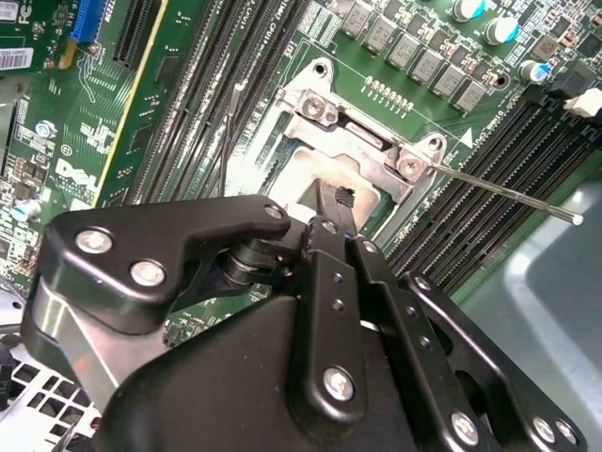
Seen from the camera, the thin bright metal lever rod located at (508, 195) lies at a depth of 4.2 inches.
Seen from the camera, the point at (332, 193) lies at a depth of 6.0 inches.
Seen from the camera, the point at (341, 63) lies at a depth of 5.6 inches.
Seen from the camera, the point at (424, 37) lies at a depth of 5.4 inches.
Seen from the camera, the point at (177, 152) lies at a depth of 6.4 inches.
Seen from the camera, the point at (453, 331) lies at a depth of 4.2 inches.
